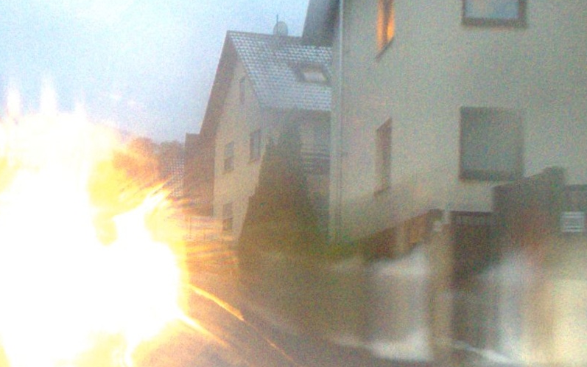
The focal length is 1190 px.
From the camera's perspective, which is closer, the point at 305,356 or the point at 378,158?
the point at 305,356

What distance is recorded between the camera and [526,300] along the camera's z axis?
1458cm

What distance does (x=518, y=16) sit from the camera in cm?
2291

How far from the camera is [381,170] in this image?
1002 inches

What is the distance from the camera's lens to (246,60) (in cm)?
5387

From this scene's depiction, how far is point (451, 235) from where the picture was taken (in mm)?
22309

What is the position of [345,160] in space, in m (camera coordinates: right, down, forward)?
(1.27, -0.53, 29.66)

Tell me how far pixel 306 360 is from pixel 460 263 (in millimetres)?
6188

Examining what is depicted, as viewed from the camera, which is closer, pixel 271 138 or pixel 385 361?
pixel 385 361

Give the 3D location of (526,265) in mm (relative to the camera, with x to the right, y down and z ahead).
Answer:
(2838, 967, 14964)

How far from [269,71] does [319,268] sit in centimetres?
2904

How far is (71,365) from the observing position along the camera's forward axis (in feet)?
44.1

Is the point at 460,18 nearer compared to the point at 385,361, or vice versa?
the point at 385,361

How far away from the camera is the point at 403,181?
895 inches

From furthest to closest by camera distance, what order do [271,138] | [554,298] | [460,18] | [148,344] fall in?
[271,138] > [460,18] > [148,344] > [554,298]

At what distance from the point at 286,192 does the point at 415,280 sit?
952 inches

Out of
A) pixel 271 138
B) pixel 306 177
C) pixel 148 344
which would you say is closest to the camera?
pixel 148 344

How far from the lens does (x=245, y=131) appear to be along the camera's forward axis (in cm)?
5564

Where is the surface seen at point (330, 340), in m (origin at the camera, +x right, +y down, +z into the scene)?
(0.49, 2.01, 16.10)

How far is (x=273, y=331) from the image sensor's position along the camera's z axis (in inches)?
690

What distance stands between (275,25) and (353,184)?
30351mm

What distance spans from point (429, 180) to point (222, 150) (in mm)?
37701

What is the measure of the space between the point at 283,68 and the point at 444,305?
35462mm
